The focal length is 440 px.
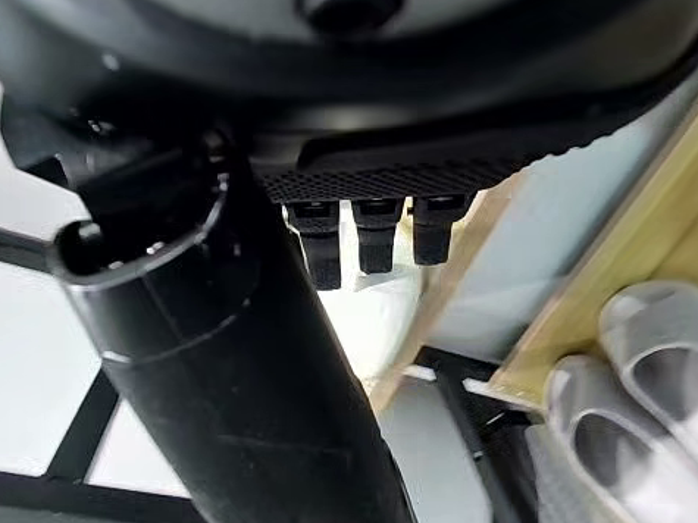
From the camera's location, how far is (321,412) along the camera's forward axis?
0.201ft

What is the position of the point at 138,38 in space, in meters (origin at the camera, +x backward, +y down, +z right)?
(-0.043, -0.021, -0.020)

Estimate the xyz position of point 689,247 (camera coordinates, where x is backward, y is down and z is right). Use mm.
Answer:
(-472, -12, 338)

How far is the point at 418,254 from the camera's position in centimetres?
15.8

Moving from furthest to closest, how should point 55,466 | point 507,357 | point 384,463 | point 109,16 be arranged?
point 507,357 → point 55,466 → point 384,463 → point 109,16

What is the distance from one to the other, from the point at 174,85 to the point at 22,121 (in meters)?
0.022

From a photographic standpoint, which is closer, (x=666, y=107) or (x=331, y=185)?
(x=331, y=185)

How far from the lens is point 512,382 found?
56.5 cm

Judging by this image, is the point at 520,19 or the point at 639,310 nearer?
the point at 520,19

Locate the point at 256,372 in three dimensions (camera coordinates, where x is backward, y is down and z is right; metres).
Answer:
(-0.055, 0.014, -0.012)

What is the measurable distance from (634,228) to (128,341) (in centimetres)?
53.5

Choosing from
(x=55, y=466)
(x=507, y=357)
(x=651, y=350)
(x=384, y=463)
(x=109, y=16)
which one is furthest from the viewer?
(x=507, y=357)

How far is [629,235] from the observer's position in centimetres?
48.4

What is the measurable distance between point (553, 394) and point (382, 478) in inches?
20.79

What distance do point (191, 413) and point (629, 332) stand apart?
0.498 metres

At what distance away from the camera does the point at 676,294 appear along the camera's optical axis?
445 millimetres

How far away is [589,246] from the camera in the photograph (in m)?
0.533

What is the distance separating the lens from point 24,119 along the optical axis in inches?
2.11

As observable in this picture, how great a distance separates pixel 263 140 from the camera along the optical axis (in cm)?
5.5

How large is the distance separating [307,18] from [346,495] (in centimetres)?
6.3

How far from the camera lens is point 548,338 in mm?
537

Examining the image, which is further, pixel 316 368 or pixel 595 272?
pixel 595 272

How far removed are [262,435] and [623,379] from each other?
0.475 m
